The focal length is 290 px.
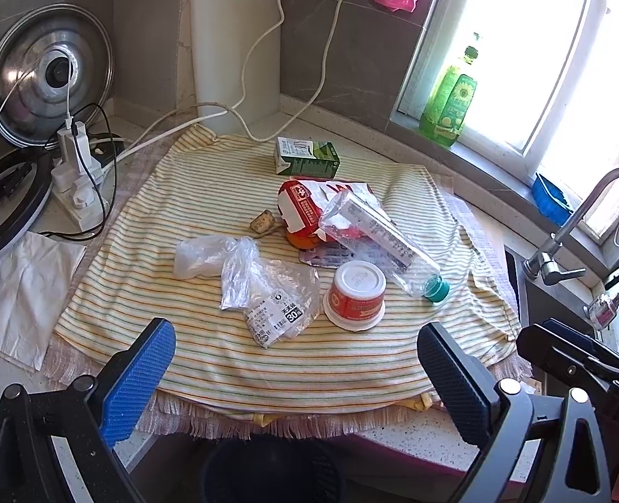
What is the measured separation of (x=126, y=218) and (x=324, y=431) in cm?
35.8

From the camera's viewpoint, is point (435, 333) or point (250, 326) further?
point (250, 326)

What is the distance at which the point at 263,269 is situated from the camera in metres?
0.315

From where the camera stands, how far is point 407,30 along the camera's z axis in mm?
453

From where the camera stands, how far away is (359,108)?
2.036 feet

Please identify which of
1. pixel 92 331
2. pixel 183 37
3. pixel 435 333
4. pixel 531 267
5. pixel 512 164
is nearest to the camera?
pixel 435 333

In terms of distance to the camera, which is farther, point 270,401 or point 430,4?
point 430,4

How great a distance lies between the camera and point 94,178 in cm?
31.5

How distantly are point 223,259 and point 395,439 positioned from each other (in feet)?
0.886

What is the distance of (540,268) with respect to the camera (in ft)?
1.565

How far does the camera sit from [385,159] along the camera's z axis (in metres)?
0.648

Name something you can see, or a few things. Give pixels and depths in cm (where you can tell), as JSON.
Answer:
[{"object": "clear plastic bottle", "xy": [381, 244]}, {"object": "white cutting board", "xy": [236, 44], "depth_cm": 44.7}, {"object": "dark bin", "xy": [274, 481]}, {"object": "pot lid", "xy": [50, 77]}, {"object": "striped cloth", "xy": [207, 206], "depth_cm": 39.8}, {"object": "green carton", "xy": [307, 157], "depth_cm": 47.7}]

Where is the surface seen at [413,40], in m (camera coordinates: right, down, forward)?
(0.223, -0.433, 0.463)

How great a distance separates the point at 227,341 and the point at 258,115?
1.742 feet

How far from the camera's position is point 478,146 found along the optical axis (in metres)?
0.638

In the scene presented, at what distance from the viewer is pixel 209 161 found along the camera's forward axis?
46.6 cm

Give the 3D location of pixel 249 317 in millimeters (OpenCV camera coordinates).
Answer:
(-60, 67, 286)

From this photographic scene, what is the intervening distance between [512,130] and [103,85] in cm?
100.0
